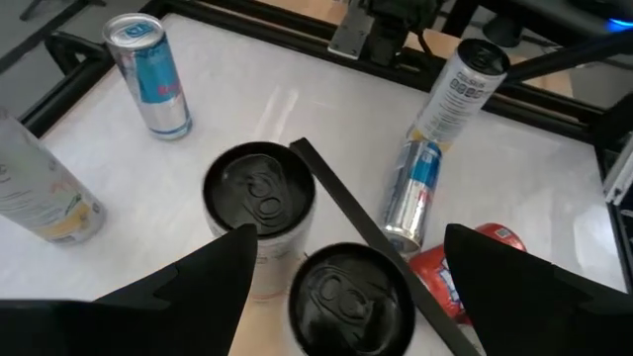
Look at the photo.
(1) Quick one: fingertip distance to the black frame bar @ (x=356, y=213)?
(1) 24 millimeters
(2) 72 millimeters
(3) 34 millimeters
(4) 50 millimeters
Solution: 2
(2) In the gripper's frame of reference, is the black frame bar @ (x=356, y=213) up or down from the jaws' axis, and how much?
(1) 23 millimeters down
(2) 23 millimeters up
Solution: 1
